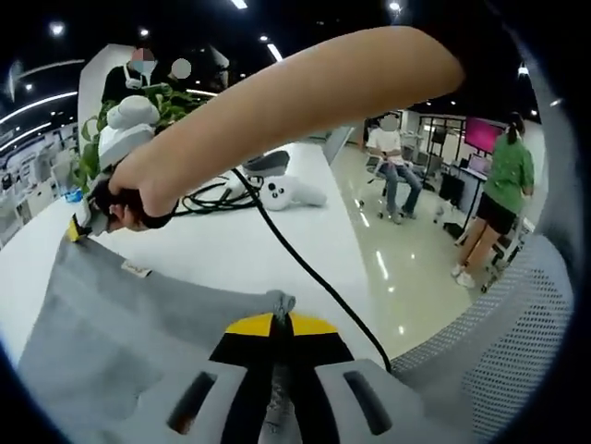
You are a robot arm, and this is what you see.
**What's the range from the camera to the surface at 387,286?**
1375 mm.

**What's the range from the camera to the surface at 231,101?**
93 mm.

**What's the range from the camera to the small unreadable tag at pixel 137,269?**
204 mm.

